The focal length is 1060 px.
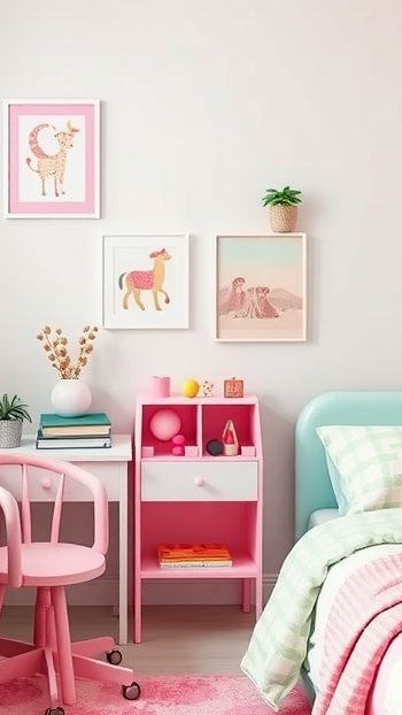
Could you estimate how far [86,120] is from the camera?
13.3 feet

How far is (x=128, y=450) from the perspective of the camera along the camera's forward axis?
12.6ft

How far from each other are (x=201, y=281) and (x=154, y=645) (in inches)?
53.5

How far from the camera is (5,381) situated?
414cm

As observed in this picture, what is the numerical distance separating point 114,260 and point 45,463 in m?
0.89

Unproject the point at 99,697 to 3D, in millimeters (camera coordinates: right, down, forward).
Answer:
(-320, 1063, 3399)

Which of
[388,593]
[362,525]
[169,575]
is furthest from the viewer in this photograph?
[169,575]

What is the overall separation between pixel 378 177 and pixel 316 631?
6.06 feet

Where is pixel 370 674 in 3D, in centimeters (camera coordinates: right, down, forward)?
(39, 73, 252)

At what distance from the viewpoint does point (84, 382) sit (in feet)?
13.5

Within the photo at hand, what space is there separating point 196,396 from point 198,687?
1.07 metres

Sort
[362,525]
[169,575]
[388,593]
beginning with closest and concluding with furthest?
[388,593]
[362,525]
[169,575]

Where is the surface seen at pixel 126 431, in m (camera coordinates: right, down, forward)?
(-0.29, 0.29, 4.19)

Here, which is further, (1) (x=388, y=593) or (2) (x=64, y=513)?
(2) (x=64, y=513)

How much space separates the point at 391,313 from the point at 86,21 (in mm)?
1640

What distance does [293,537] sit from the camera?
4.27 meters

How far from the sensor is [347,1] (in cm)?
406

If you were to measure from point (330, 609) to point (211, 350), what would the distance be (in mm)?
1450

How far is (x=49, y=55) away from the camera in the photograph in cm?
402

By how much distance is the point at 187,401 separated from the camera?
3.93 meters

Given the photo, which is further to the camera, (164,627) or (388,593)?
(164,627)

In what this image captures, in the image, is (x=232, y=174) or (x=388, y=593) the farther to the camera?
(x=232, y=174)

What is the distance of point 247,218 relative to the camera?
4.11m
